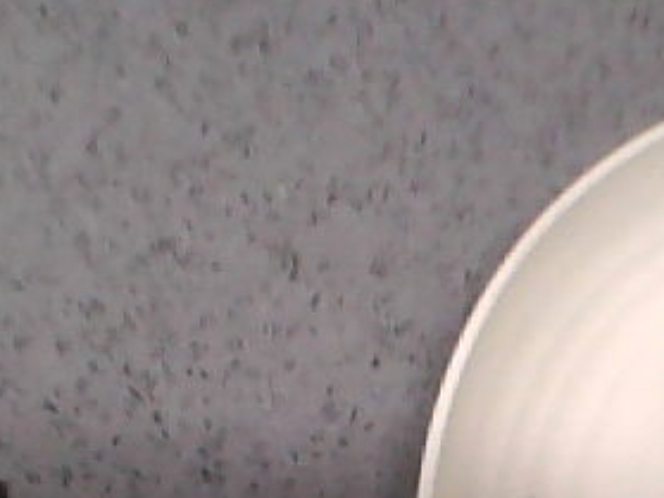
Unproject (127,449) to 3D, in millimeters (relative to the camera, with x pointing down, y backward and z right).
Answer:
(41, -241, -42)

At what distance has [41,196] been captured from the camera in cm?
26.8

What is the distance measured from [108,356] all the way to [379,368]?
0.06m

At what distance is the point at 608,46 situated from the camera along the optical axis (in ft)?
0.95

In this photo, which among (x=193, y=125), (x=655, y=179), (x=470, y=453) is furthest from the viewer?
(x=193, y=125)

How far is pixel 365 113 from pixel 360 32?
23mm

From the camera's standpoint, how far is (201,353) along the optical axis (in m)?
0.25

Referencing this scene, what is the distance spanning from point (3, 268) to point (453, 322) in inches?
3.88

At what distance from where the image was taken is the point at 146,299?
0.26m

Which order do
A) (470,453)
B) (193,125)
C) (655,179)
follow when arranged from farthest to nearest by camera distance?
(193,125), (655,179), (470,453)

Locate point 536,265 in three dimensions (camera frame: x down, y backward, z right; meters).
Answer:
(0.003, -0.237, 0.042)

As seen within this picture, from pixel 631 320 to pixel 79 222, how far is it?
12.4 centimetres

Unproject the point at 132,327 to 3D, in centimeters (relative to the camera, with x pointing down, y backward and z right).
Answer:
(1.7, -25.4, -4.3)

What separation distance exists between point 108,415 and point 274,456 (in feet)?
0.12

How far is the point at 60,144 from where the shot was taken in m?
0.27

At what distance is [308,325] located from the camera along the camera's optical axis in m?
0.26

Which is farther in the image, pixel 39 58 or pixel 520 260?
pixel 39 58

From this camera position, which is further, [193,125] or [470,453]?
[193,125]

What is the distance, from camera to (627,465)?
24.1 centimetres

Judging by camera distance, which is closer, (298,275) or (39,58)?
(298,275)

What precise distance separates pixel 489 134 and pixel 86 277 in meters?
0.10

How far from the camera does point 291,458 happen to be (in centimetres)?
24.1

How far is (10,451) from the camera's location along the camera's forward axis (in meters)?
0.24
